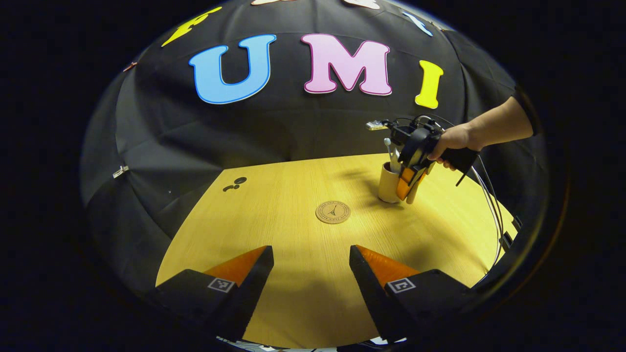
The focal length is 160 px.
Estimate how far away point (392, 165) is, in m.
0.353
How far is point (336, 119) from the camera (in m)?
0.566
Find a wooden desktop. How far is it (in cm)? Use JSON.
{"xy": [303, 274], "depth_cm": 24.4}
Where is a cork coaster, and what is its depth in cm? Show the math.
Location: (333, 212)
Edges: (315, 212), (350, 212)
Size in pixels = 350 − 315 = 35 px
Physical size ≈ 8.9 cm
Depth = focal length × physical size / size in pixels = 160 × 8.9 / 35 = 40.7 cm
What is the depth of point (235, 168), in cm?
66.1
